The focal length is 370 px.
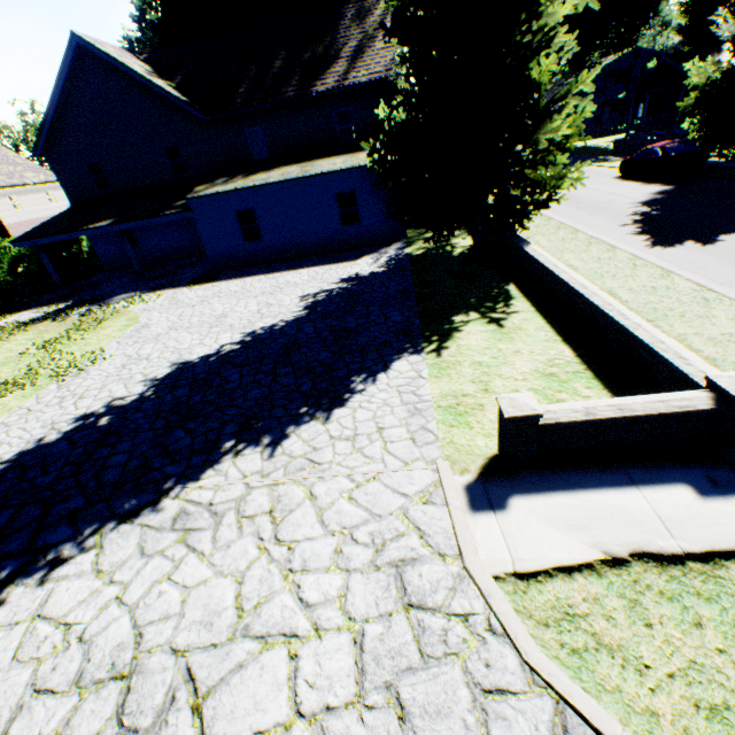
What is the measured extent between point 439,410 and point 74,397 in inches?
349

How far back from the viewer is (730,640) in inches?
118

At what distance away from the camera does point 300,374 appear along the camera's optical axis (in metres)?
8.16

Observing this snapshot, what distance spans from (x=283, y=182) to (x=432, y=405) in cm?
1481

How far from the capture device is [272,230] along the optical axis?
18.1 metres

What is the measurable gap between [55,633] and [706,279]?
535 inches

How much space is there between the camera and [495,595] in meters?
3.59

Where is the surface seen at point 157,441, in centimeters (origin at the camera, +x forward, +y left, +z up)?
(688, 393, -139)

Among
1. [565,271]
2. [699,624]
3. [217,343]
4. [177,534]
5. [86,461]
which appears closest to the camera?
[699,624]

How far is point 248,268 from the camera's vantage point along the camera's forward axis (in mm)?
18125

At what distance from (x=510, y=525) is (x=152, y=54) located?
31.7 meters

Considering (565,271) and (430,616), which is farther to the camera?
(565,271)

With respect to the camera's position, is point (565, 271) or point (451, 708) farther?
point (565, 271)

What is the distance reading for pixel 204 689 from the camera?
11.0 feet

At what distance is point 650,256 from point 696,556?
401 inches

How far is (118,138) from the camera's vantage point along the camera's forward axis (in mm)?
20797

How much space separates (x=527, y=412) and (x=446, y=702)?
2.93 m

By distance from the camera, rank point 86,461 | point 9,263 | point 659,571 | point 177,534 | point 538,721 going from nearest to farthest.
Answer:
1. point 538,721
2. point 659,571
3. point 177,534
4. point 86,461
5. point 9,263

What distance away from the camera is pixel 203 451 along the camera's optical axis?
639cm

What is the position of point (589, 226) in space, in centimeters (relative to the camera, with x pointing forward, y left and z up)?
(1455, -880, 557)

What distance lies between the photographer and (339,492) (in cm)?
512

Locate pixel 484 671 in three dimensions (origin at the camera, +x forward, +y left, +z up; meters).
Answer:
(3.14, -1.00, -2.59)

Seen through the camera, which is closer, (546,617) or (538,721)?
(538,721)
